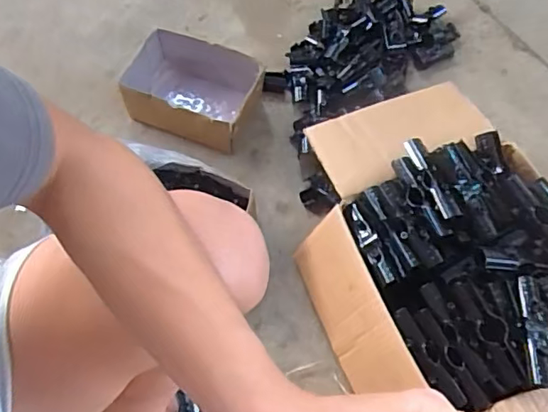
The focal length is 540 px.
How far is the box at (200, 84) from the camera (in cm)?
92.1
